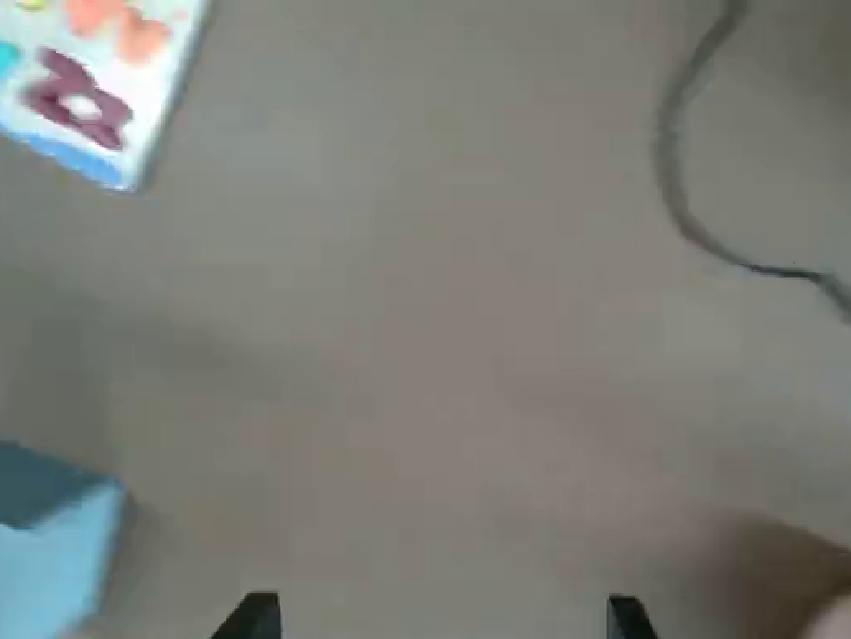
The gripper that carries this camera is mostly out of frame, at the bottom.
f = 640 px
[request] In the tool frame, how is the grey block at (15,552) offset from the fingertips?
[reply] left: 22.2 centimeters / down: 4.2 centimeters / forward: 14.7 centimeters
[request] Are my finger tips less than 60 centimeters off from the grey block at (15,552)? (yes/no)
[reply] yes
